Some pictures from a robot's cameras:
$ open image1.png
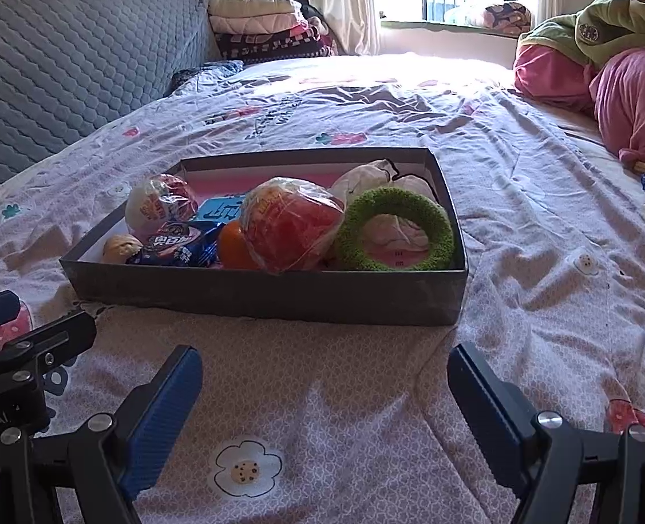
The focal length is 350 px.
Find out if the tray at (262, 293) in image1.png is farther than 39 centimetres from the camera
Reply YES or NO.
NO.
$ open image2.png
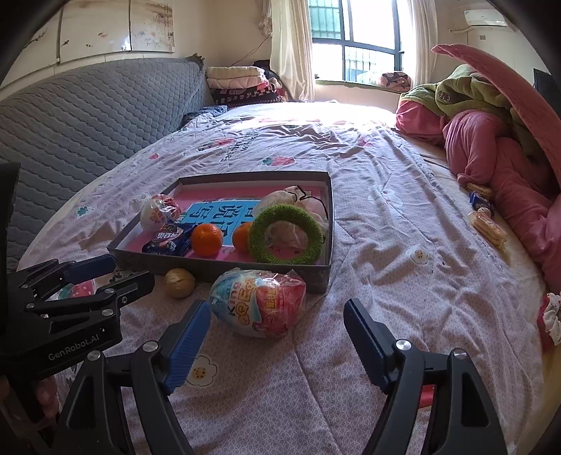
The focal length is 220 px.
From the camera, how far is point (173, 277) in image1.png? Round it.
Approximately 21 centimetres.
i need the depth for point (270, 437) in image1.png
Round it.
Approximately 15 centimetres.
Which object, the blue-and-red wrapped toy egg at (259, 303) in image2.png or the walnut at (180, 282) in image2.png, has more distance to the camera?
The walnut.
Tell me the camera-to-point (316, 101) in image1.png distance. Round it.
Approximately 67 centimetres.
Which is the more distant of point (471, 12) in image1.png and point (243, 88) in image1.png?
Point (471, 12) in image1.png.
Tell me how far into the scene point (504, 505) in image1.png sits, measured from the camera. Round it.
Approximately 11 centimetres.
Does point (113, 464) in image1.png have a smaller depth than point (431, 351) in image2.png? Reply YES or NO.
YES.
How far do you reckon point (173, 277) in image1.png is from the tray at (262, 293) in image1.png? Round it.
Approximately 6 centimetres.
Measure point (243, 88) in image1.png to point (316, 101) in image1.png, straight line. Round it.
Approximately 33 centimetres.
